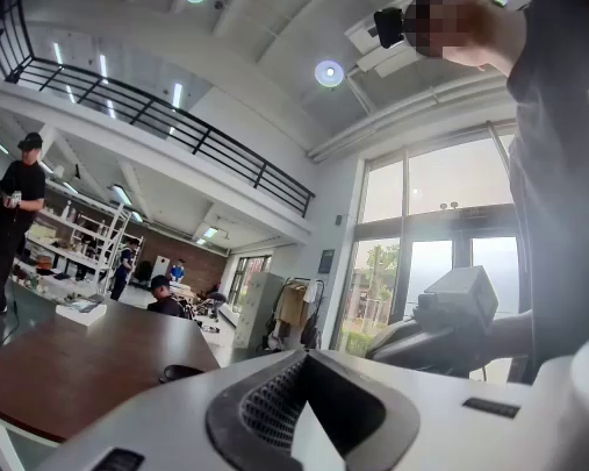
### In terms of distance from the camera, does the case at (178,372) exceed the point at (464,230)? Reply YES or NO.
NO

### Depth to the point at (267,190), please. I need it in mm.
4527 mm

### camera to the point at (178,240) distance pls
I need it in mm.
8207 mm

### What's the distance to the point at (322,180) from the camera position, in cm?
550.7 cm

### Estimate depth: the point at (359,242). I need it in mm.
3790 mm

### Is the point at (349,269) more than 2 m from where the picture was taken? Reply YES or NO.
YES

